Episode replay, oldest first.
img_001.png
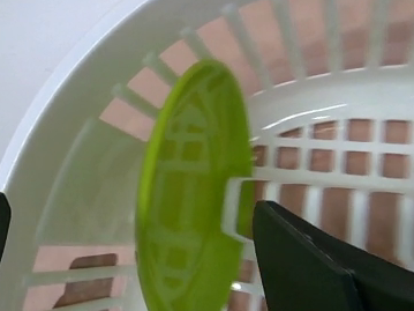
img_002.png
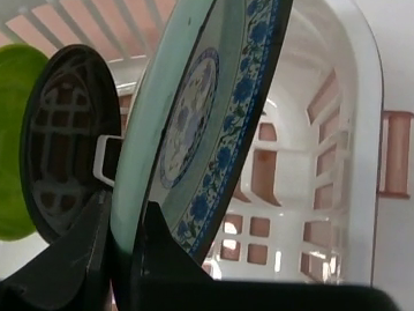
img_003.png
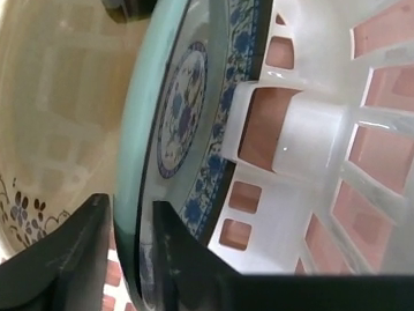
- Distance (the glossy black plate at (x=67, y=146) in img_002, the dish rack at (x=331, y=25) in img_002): 8in.
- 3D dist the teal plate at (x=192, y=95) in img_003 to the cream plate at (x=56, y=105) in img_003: 2in.
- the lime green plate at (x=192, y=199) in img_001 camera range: 9in.
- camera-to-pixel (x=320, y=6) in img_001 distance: 9in.
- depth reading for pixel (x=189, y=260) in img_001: 9in.
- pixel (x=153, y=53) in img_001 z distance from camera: 9in.
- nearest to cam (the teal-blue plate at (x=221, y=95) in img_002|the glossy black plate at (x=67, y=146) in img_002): The teal-blue plate.
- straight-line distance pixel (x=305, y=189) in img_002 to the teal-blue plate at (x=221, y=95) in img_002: 6in.
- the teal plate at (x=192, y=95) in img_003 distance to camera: 7in.
